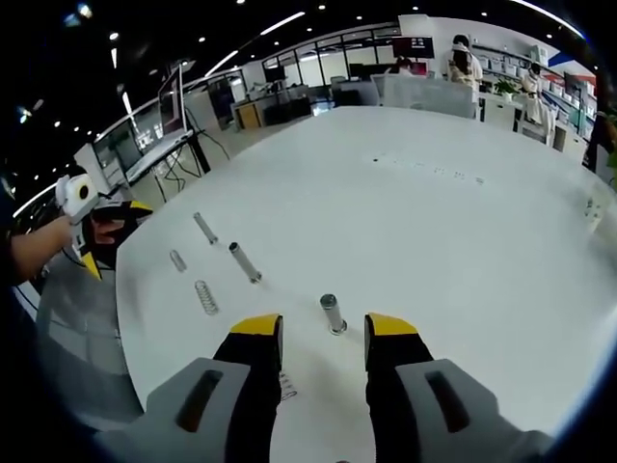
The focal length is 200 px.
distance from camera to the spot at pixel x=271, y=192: 0.38 m
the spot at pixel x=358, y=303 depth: 0.19 m
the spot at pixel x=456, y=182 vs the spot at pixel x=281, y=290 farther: the spot at pixel x=456, y=182
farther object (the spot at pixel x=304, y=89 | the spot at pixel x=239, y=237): the spot at pixel x=304, y=89
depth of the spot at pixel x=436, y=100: 0.66 m
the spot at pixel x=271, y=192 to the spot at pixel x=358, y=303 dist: 0.27 m
